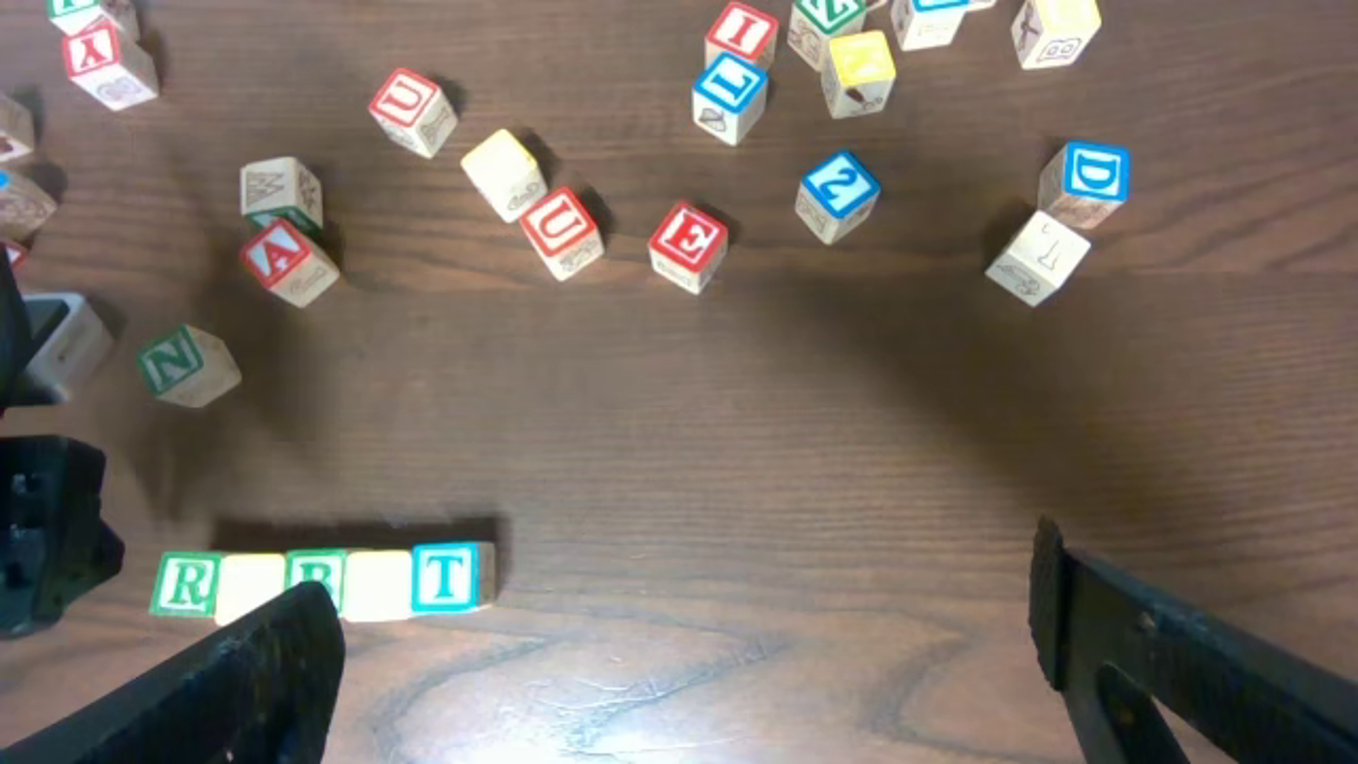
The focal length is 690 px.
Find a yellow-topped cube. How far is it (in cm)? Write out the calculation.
Pixel: (856, 77)
Opposite edges: (821, 82), (894, 67)
Size in pixels = √((894 - 821)² + (82 - 67)²) = 75 px
True size ≈ 3.8 cm
Depth = focal length × true size / size in pixels = 690 × 3.8 / 75 = 35.0 cm
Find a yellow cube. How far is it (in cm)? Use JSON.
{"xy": [251, 571], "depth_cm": 31.3}
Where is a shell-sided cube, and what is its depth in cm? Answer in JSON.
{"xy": [1087, 177], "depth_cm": 34.1}
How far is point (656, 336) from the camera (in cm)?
36.4
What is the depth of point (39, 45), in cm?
42.9
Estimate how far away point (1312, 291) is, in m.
0.354
